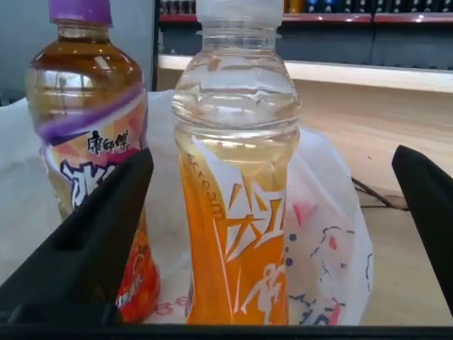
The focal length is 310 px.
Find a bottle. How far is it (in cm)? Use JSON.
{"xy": [236, 100], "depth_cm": 13.4}
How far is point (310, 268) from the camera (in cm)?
26.1
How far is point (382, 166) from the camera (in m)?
0.47
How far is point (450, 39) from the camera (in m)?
1.59
